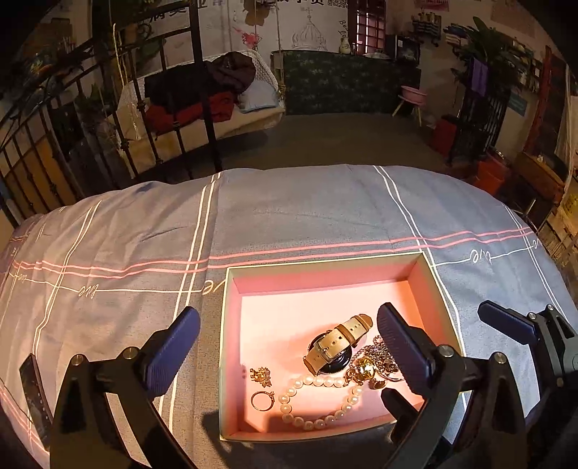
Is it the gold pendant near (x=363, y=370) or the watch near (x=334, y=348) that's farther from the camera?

the gold pendant

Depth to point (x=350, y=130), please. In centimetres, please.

181.9 centimetres

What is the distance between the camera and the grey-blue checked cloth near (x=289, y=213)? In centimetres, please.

31.5 centimetres

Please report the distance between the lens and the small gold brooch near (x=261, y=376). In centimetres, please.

17.5 centimetres

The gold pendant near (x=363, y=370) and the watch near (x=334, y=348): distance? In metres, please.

0.065 metres

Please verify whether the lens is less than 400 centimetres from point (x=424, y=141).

yes

